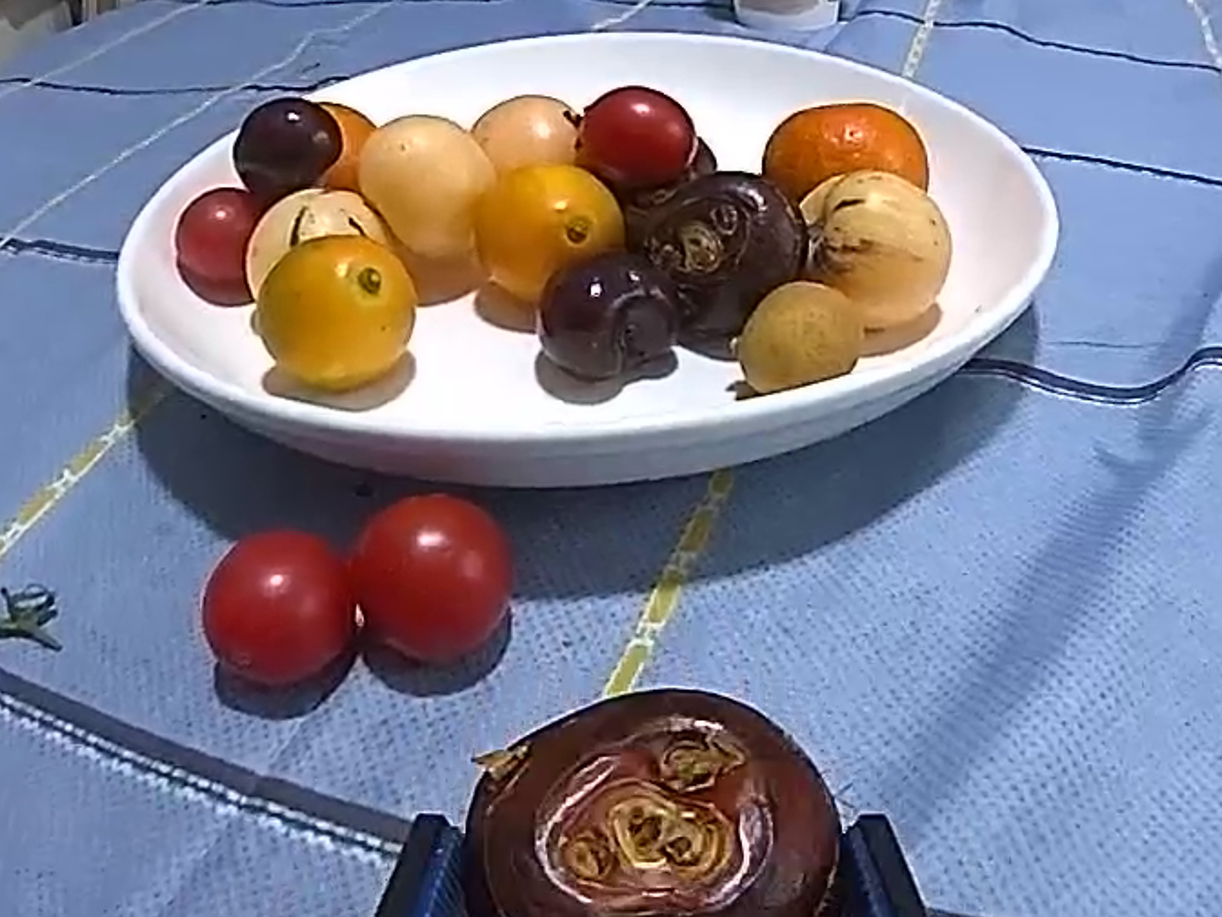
Report the depth value at the red tomato at (431,559).
A: 0.388 m B: 0.749 m C: 1.447 m D: 0.201 m
D

How wide is the red tomato at (431,559) from the gripper's point of view?
A: 0.029 m B: 0.045 m C: 0.068 m D: 0.104 m
A

the depth at the dark fruit at (653,896)?
A: 0.051 m B: 0.109 m
B

